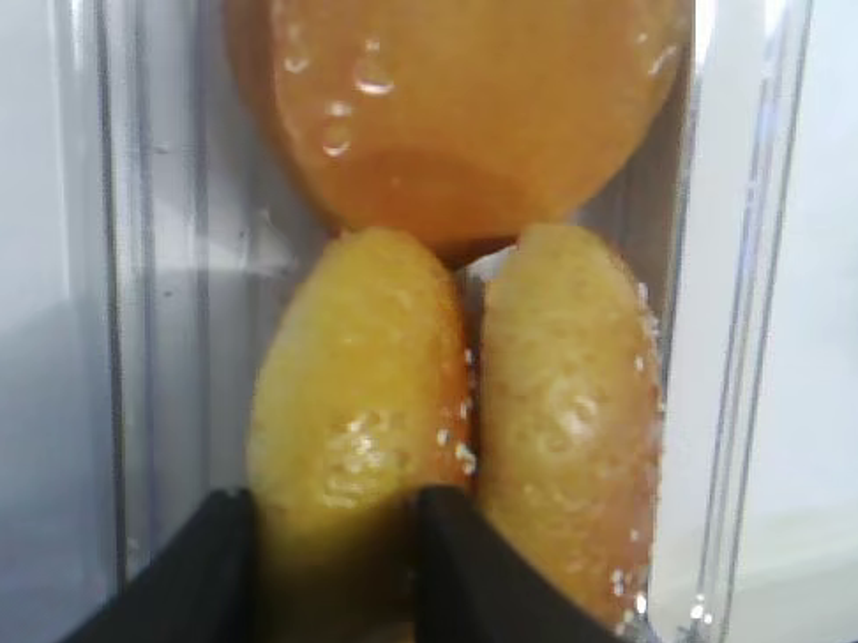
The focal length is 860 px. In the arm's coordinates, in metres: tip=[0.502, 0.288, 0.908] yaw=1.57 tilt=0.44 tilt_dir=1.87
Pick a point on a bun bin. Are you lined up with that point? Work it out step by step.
Bun bin: at (120, 354)
Going straight down, the gripper lands at: (333, 583)
Offset right in the image ≈ -0.013 m
Offset up in the image ≈ 0.019 m
Image right, in the arm's axes = (cos(yaw), sin(yaw)) = (cos(1.57), sin(1.57)) = (0.001, 1.000)
Image up, in the arm's axes = (-sin(yaw), cos(yaw)) = (-1.000, 0.001)
Move = offset right * image right + offset up * image up = -0.013 * (0.001, 1.000) + 0.019 * (-1.000, 0.001) = (-0.019, -0.013) m
Target = tip + move = (0.502, 0.288) + (-0.019, -0.013) = (0.483, 0.275) m
Length of the move = sqrt((-0.019)^2 + (-0.013)^2) = 0.023 m
Lined up (within 0.02 m)? 0.023 >= 0.02, so no
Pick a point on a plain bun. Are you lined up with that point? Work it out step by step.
Plain bun: at (456, 106)
Going straight down, the gripper lands at: (333, 583)
Offset right in the image ≈ 0.046 m
Offset up in the image ≈ 0.067 m
Image right, in the arm's axes = (cos(yaw), sin(yaw)) = (cos(1.57), sin(1.57)) = (0.001, 1.000)
Image up, in the arm's axes = (-sin(yaw), cos(yaw)) = (-1.000, 0.001)
Move = offset right * image right + offset up * image up = 0.046 * (0.001, 1.000) + 0.067 * (-1.000, 0.001) = (-0.067, 0.046) m
Target = tip + move = (0.502, 0.288) + (-0.067, 0.046) = (0.435, 0.334) m
Length of the move = sqrt((-0.067)^2 + 0.046^2) = 0.081 m
Lined up (within 0.02 m)? 0.081 >= 0.02, so no
